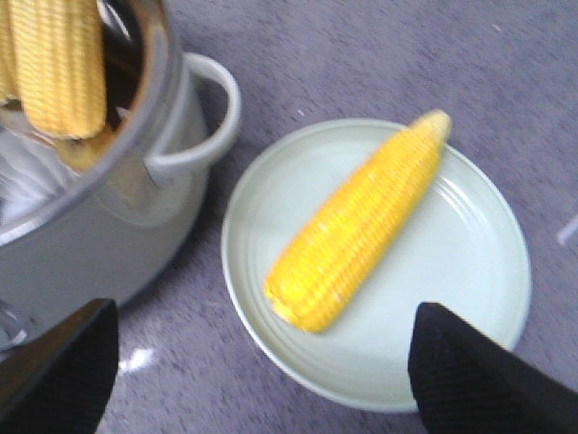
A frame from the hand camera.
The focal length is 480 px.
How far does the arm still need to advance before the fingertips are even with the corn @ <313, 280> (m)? Around 0.148 metres.
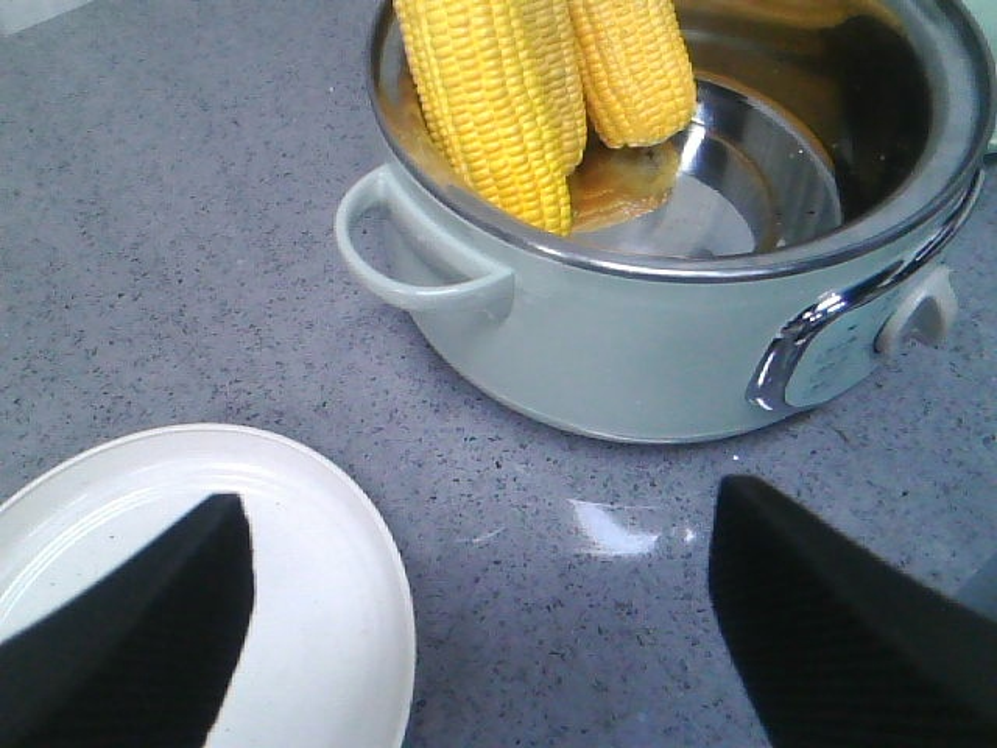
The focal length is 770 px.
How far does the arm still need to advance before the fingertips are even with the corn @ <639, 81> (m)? Around 0.265 metres.
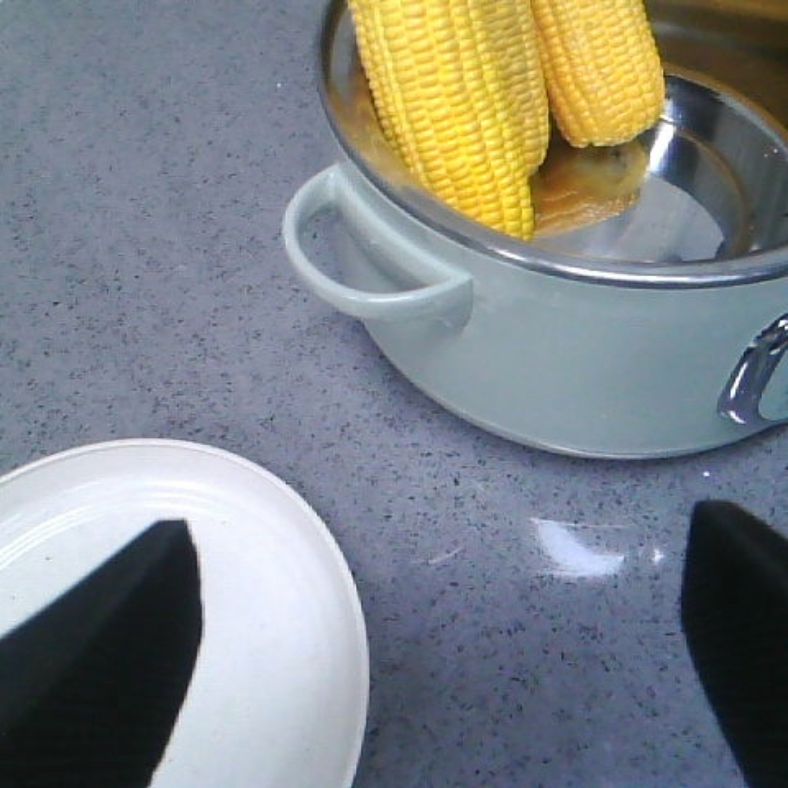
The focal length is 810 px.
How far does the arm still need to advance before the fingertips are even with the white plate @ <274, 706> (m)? Around 0.129 metres.
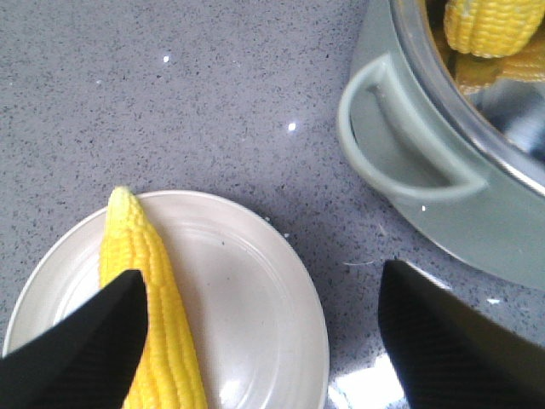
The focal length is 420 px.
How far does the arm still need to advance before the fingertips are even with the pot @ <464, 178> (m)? Around 0.060 metres.
